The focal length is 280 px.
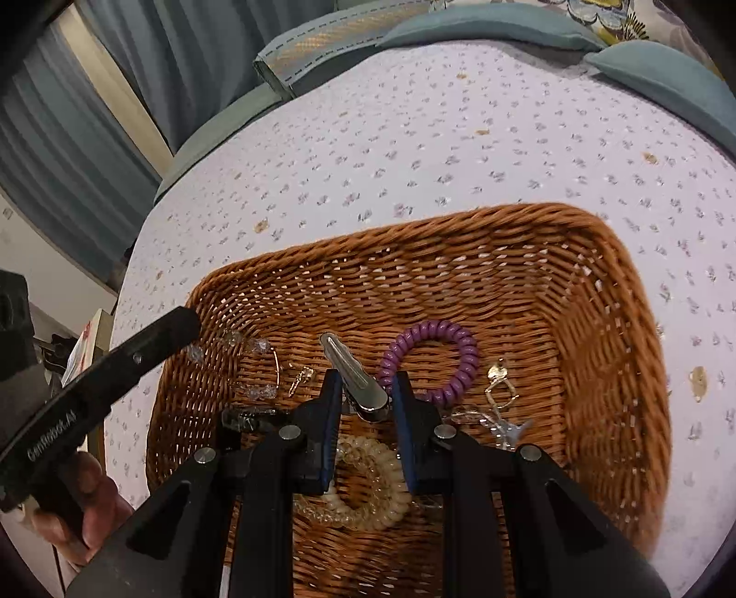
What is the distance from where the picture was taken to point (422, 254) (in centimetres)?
14.2

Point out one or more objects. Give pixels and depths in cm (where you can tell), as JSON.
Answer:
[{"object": "silver hair clip", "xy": [352, 373], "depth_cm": 13.1}, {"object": "purple coil tie", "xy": [431, 353]}, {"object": "beads", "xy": [263, 346], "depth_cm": 20.6}, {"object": "cream coil bracelet", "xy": [364, 483]}, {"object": "brown wicker basket", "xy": [607, 322], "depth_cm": 9.0}]

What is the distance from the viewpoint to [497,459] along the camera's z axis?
6.8 cm

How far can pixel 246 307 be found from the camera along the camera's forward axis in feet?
0.665

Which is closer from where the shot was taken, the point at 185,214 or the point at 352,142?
the point at 352,142

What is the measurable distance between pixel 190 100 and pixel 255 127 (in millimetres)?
1431

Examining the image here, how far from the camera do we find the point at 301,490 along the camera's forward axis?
2.55 inches

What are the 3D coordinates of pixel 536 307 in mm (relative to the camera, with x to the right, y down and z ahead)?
(97, 1, 140)

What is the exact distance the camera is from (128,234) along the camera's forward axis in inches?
61.06

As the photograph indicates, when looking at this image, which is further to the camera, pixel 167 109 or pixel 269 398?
pixel 167 109

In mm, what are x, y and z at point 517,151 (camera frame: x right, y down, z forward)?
(160, -164, 234)

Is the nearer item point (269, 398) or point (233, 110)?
point (269, 398)

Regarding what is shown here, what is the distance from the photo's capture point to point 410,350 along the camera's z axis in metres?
0.156

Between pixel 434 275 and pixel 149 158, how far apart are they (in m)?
2.108

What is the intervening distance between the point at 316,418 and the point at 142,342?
0.304 ft

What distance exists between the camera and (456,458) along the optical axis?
66 mm

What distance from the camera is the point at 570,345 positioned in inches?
4.68

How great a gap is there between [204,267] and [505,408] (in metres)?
0.355
